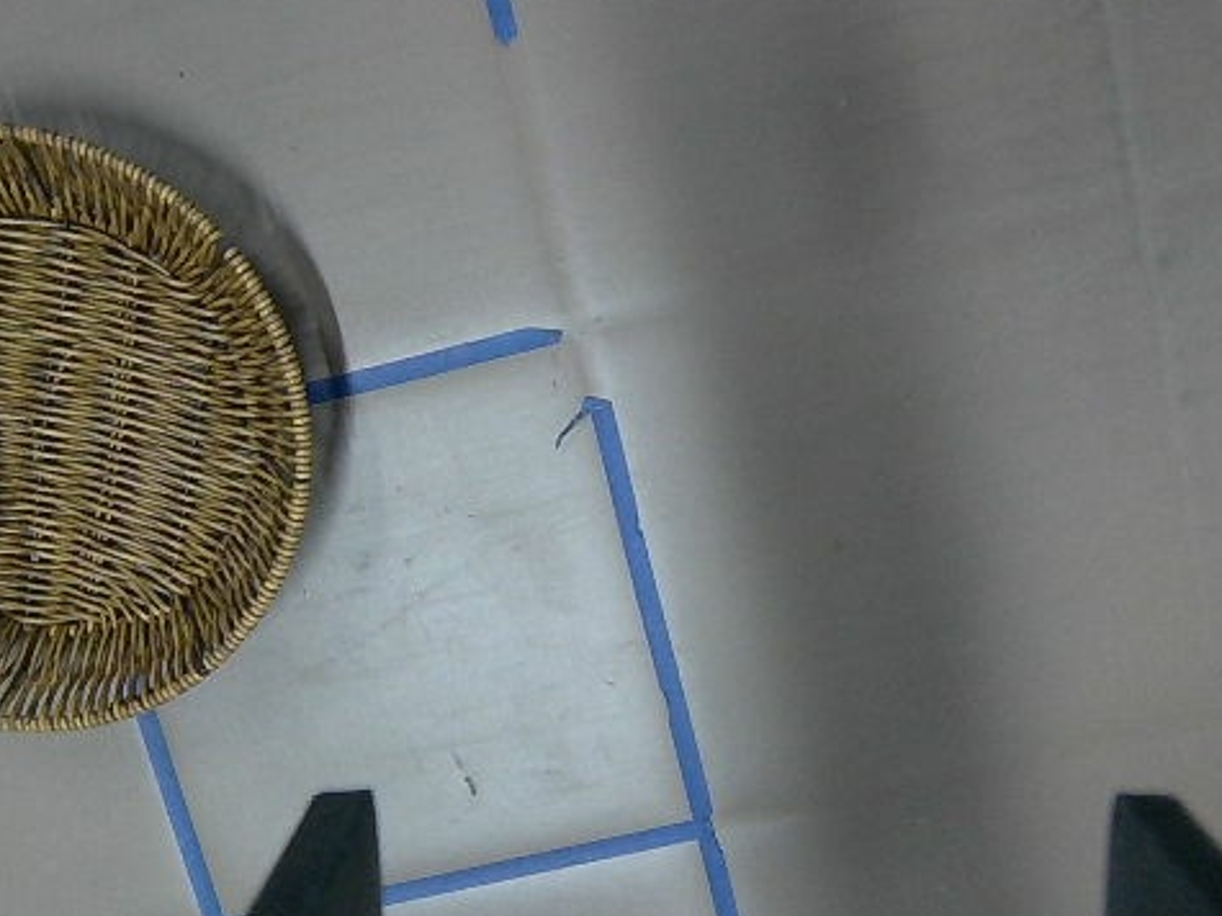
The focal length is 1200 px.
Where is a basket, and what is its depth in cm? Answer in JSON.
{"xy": [14, 294], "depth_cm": 48.8}
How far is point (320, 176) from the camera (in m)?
0.492
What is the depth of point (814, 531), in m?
0.523
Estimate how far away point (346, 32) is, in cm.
47.9
